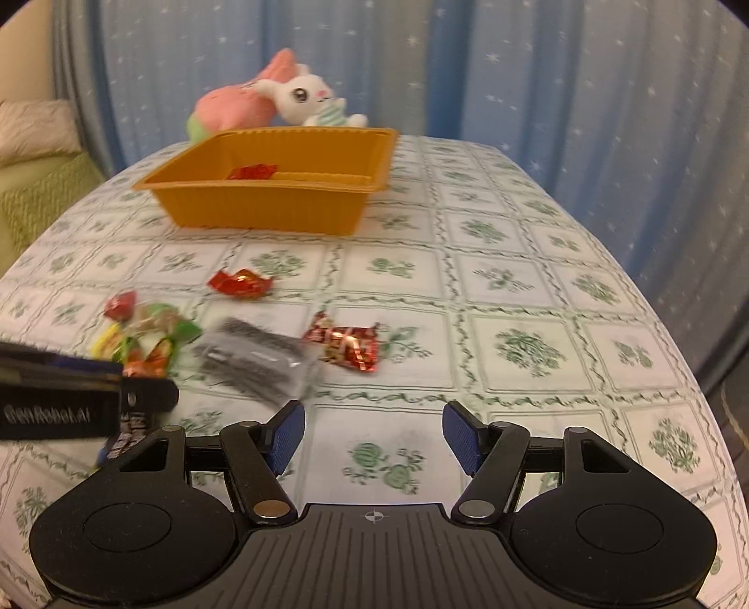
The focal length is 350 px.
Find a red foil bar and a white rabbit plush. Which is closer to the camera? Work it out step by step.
Red foil bar: at (352, 347), depth ≈ 20.8 cm
White rabbit plush: at (303, 100), depth ≈ 47.6 cm
Comparison: 20.8 < 47.6
Closer: red foil bar
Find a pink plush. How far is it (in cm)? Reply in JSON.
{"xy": [235, 106], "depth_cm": 44.4}
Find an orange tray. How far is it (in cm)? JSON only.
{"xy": [326, 193], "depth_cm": 28.5}
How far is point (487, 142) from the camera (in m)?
0.72
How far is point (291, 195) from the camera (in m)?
0.29
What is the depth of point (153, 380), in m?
0.15
